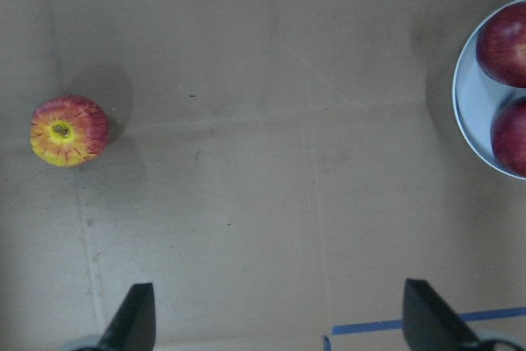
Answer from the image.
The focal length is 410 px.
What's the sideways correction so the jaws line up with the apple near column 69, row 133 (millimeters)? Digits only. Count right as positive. -175
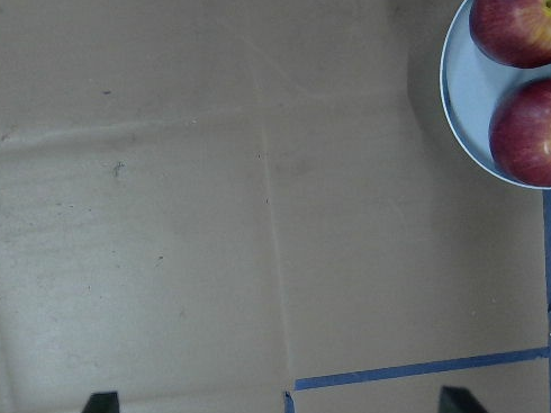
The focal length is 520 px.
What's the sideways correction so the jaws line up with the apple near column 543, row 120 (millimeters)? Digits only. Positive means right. 201
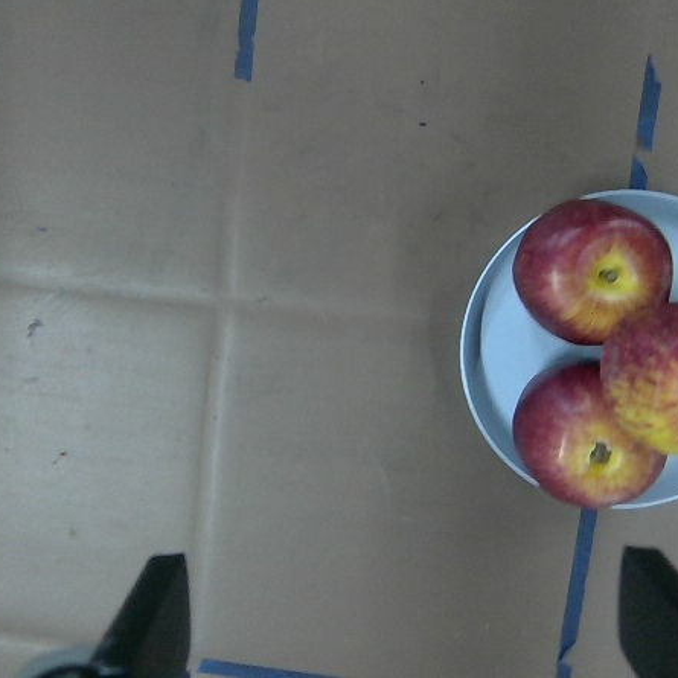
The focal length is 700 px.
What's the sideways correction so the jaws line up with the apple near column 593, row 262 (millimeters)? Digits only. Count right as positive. 108
